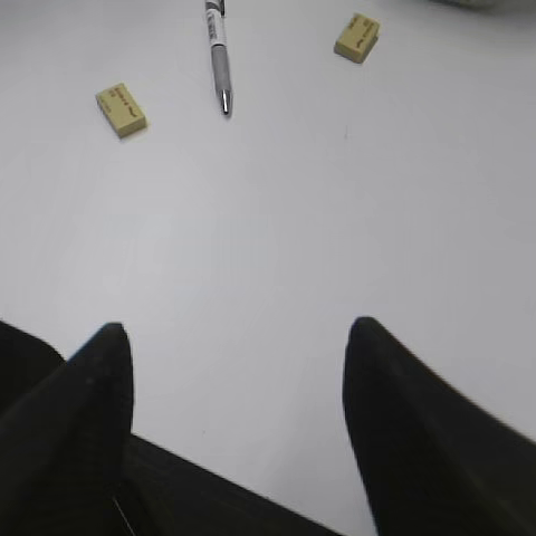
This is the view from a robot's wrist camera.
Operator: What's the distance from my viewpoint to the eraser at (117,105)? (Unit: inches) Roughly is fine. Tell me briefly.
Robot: Looking through the camera, the eraser at (117,105) is about 14in away.
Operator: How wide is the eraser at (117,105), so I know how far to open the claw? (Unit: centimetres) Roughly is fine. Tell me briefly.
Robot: Side to side, the width of the eraser at (117,105) is about 2cm.
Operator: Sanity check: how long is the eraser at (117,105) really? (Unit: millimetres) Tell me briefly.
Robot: Measured along its longest side, the eraser at (117,105) is about 34mm.
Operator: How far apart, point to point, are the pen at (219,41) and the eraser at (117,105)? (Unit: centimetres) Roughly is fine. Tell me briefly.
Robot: A string stretched from the pen at (219,41) to the eraser at (117,105) would measure 9cm.
